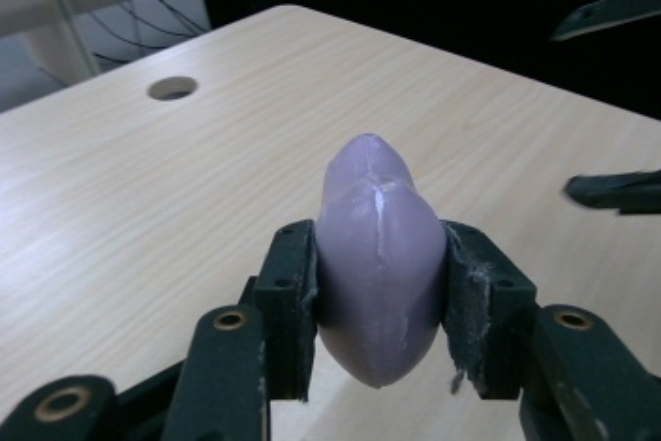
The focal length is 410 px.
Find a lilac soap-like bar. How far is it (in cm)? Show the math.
Pixel: (380, 235)
Edges: (320, 260), (442, 260)
Size in pixels = 442 - 320 = 122 px
Real size ≈ 2.6 cm
Distance = focal length * real size / size in pixels = 410 * 2.6 / 122 = 8.7 cm
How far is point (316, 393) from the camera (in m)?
0.203
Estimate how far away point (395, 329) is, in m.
0.082
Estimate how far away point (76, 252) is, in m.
0.267
